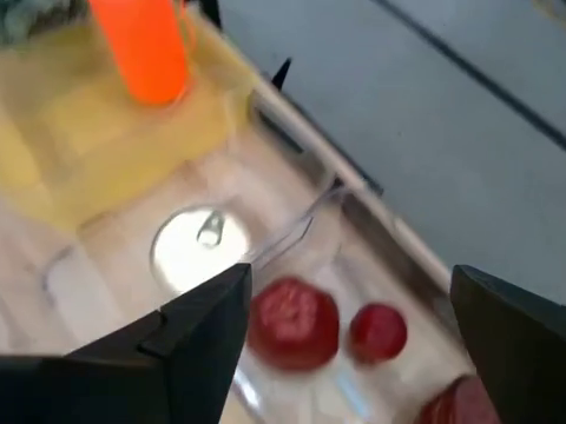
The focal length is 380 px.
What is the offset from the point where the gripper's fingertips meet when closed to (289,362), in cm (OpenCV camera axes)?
(-1.5, 8.6, 15.9)

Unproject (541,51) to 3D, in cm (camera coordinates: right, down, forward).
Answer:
(132.0, -82.3, 183.5)

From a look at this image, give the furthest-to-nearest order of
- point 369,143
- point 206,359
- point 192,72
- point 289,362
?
point 369,143, point 192,72, point 289,362, point 206,359

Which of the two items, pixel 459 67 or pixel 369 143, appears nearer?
pixel 369 143

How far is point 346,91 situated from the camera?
1690 millimetres

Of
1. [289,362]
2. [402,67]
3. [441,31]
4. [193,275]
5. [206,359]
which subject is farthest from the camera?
[441,31]

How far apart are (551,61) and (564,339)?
7.550ft

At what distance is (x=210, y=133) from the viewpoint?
1.365 ft

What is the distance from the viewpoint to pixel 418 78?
68.28 inches

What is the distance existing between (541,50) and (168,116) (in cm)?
213.0

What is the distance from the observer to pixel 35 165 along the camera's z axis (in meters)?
0.428

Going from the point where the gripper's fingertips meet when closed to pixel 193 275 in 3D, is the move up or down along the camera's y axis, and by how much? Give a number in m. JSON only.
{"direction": "down", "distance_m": 0.033}

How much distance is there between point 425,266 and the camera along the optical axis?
0.356 m

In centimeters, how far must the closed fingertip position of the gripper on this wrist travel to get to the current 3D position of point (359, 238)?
29.0

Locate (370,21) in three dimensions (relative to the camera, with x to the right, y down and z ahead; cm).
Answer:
(45.1, -97.4, 192.4)

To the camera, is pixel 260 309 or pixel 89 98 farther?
pixel 89 98

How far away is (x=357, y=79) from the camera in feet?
5.667

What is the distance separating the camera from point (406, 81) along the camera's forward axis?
1.721m

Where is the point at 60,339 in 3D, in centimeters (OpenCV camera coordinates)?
(-19.0, 11.0, 34.5)

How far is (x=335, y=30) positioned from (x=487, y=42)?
0.781m

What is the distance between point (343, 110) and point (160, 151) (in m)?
1.358

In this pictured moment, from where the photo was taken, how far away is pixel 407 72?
1.751 metres

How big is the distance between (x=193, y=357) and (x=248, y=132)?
401 mm

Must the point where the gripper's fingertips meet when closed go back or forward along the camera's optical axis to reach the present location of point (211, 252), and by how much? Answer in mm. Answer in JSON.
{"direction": "forward", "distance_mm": 229}

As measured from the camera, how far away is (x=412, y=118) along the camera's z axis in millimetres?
1614

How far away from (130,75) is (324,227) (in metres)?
0.273
